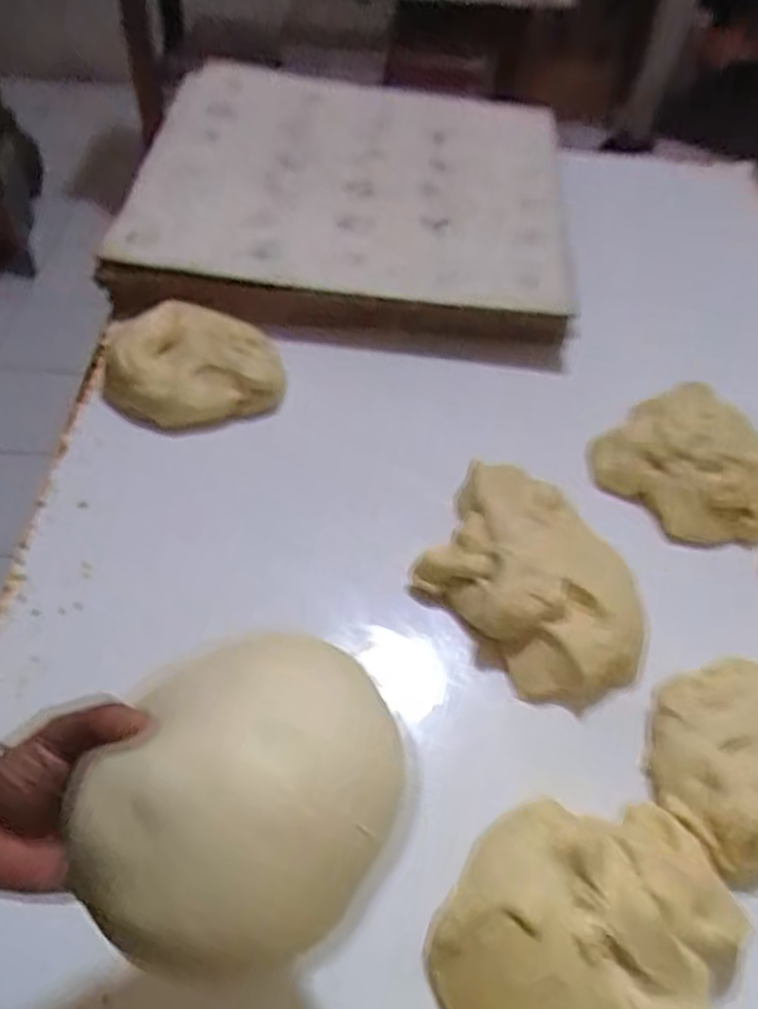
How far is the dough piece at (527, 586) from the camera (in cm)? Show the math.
Edges: (456, 500), (636, 678)
True size ≈ 23.5 cm
Apparent size = sqrt((636 - 456)^2 + (678 - 500)^2) = 253 px
Focal length ≈ 750 px
Distance = focal length * true size / apparent size = 750 * 23.5 / 253 = 69.7 cm
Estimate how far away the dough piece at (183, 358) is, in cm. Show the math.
Edges: (103, 372), (285, 372)
True size ≈ 20.9 cm
Apparent size = 285 - 103 = 182 px
Distance = focal length * true size / apparent size = 750 * 20.9 / 182 = 86.1 cm
